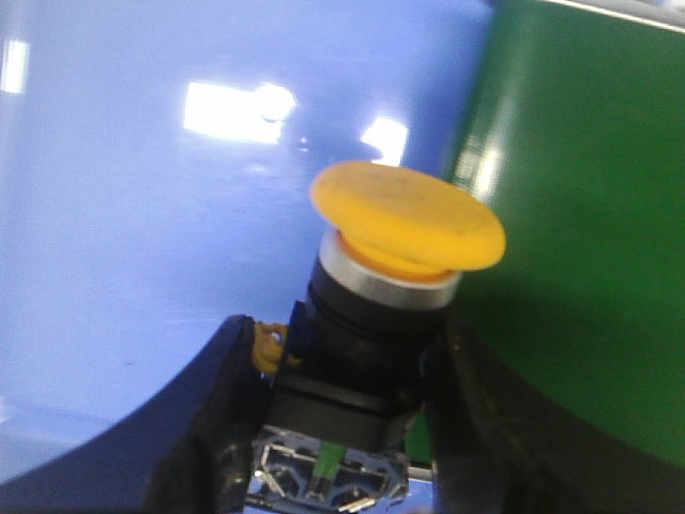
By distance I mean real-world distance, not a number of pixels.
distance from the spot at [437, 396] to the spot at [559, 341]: 8.1 centimetres
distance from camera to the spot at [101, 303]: 23.4 centimetres
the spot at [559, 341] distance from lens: 17.0 centimetres
